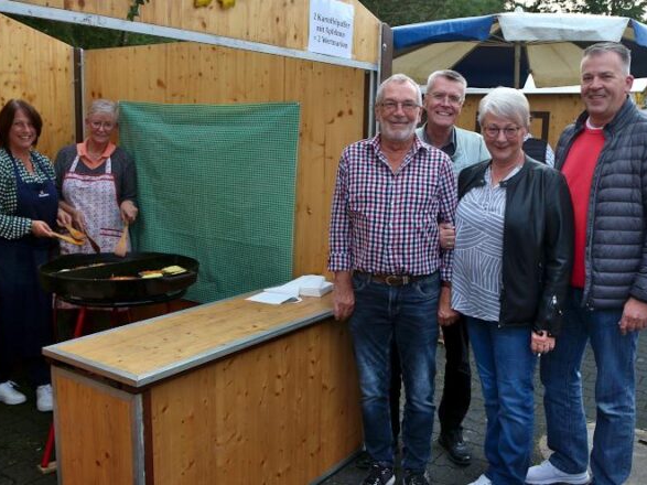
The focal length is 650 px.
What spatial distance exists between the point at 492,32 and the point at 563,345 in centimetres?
332

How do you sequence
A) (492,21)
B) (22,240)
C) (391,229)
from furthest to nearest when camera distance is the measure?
(492,21), (22,240), (391,229)

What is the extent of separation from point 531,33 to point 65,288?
3.95 meters

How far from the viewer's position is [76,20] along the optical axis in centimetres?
217

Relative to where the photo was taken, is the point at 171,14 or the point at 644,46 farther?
the point at 644,46

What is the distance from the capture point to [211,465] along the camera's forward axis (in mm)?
2548

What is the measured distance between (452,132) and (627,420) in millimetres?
1503

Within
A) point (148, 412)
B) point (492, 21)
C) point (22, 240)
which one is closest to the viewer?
point (148, 412)

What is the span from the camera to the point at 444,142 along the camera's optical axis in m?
3.18

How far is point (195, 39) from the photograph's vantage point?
2598 millimetres

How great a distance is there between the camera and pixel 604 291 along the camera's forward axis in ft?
8.46

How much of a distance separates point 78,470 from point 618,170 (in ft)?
7.82

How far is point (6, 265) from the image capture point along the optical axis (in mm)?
3855

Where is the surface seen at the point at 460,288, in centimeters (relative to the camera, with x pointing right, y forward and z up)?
(59, 280, -20)

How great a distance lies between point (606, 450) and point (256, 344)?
1.58 metres

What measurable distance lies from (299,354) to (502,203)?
1.12 metres

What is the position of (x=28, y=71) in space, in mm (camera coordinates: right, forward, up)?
(-2002, 4409, 1161)

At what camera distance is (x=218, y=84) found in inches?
158

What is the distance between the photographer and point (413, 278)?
9.15 feet

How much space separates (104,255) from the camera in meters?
3.70

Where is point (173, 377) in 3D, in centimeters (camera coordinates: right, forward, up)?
(-54, 233, -48)

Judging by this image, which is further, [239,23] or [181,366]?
[239,23]

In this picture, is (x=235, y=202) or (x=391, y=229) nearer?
(x=391, y=229)
